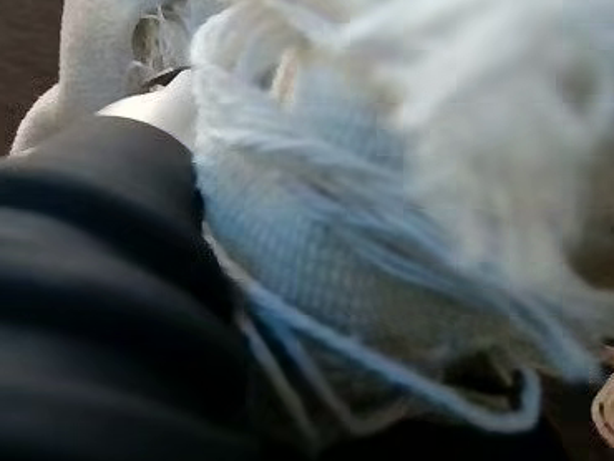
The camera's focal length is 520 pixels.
The surface at (312,286) is at a depth of 0.064 m.
Relative to the camera, the surface at (43,50) is deeper than the surface at (583,75) by 0.336 m.
The camera depth at the surface at (113,214) is 0.058 m.
Straight-line distance, the surface at (43,50) to the surface at (113,214): 0.392 m.
The camera sees the surface at (579,115) at a depth of 0.046 m.
The surface at (279,232) sits 0.063 m from the camera.
